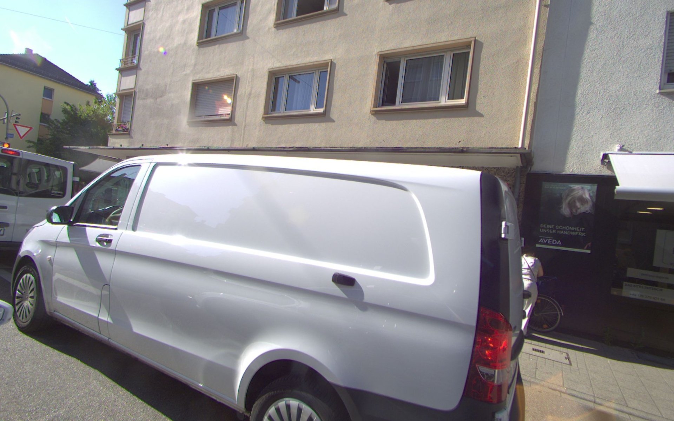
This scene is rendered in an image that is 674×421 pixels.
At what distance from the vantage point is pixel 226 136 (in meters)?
11.3

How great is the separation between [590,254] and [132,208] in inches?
275

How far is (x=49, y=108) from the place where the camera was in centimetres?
3831

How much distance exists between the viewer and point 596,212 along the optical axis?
6116 millimetres

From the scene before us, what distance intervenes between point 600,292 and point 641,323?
2.27ft

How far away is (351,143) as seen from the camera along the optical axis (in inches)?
348

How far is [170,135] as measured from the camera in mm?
12953

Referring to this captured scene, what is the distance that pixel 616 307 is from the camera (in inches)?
233

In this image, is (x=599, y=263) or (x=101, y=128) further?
(x=101, y=128)

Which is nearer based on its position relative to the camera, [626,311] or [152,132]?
[626,311]

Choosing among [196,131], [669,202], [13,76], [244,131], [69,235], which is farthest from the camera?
[13,76]

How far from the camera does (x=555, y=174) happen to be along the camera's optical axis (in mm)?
6487

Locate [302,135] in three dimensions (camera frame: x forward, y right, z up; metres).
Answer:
(9.72, -1.01, 2.27)

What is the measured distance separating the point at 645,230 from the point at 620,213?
30.0 feet

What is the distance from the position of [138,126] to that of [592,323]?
15865mm

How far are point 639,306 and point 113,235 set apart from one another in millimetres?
7549

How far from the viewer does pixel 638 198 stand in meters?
4.45

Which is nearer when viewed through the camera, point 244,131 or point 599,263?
point 599,263

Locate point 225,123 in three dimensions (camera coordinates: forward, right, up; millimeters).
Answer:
(11430, -3737, 3069)

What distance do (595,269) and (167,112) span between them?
13.9 m

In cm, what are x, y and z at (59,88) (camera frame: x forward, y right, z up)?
(3881, -3131, 1413)

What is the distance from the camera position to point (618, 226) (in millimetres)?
5920

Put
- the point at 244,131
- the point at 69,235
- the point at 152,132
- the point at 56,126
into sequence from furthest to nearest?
the point at 56,126 > the point at 152,132 > the point at 244,131 > the point at 69,235
